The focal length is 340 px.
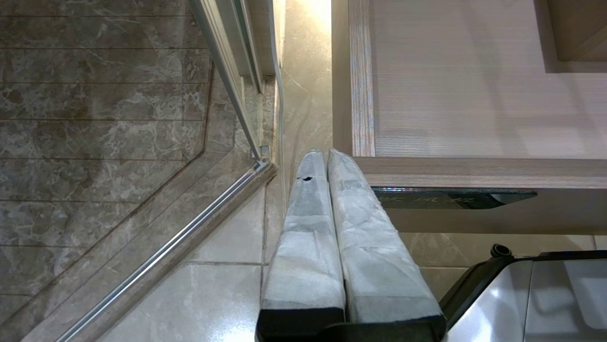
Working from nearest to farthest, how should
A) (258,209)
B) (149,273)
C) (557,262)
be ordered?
(557,262) → (149,273) → (258,209)

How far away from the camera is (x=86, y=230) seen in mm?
512

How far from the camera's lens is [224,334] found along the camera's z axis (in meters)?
0.49

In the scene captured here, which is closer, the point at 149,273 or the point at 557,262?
the point at 557,262

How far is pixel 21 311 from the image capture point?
48.0 centimetres

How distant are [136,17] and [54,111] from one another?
0.22 m

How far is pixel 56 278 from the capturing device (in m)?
0.49

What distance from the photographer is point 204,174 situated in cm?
53.8

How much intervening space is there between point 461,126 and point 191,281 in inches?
16.86

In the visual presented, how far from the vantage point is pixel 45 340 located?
455 millimetres

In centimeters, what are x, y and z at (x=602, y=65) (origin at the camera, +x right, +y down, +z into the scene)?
(31.9, -11.3, 37.6)

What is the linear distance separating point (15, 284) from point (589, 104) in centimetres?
77.8

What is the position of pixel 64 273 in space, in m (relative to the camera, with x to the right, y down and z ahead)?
(-0.359, 0.154, 0.495)

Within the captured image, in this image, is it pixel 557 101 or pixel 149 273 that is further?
pixel 149 273

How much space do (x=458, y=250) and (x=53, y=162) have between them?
2.174ft

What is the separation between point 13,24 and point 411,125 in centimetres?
72.5

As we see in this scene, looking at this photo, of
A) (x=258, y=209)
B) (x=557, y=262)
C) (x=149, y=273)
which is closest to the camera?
(x=557, y=262)

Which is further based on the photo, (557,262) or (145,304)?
(145,304)

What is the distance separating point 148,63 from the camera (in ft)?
1.96

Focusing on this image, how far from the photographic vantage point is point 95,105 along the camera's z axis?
1.870 feet

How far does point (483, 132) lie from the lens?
357mm

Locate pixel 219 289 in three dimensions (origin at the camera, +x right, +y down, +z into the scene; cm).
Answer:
(-12.9, 18.0, 51.3)

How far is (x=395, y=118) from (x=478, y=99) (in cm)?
9.0
